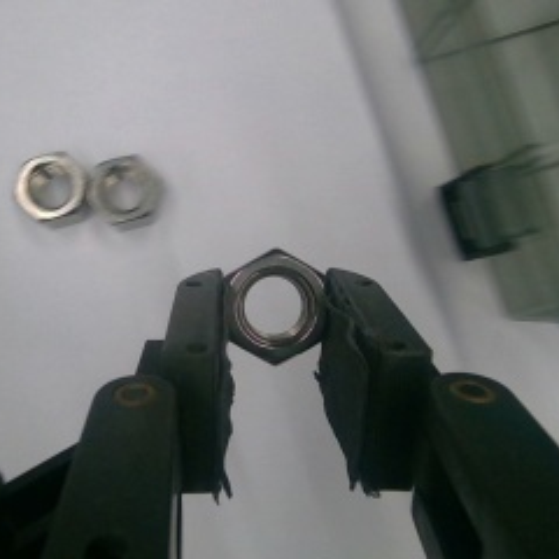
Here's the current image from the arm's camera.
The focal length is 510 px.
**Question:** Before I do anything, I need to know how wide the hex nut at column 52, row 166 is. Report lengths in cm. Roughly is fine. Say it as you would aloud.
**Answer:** Two centimetres

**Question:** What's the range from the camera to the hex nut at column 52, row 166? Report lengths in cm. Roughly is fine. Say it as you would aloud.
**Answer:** Sixteen centimetres

